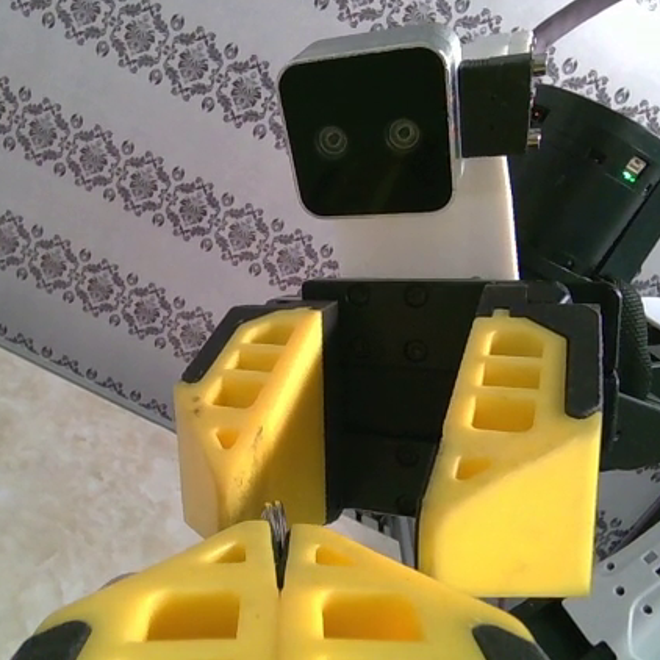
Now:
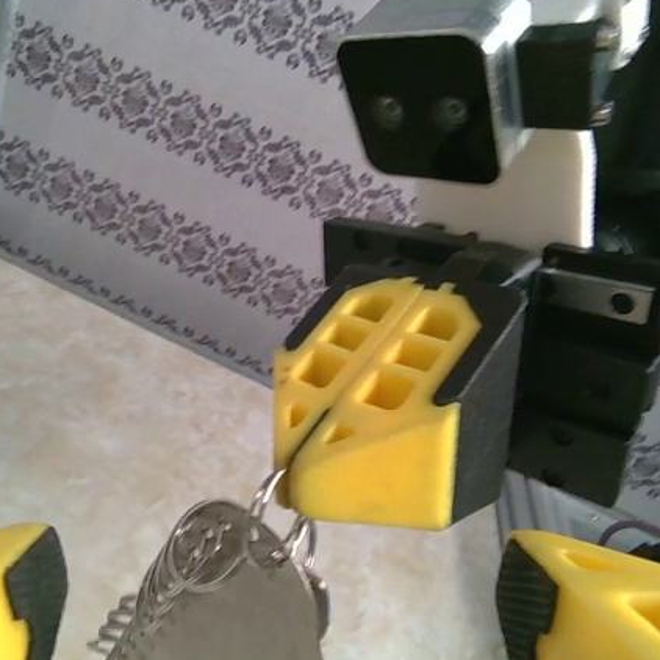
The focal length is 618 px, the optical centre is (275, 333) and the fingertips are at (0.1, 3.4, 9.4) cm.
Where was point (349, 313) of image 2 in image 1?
[250, 341]
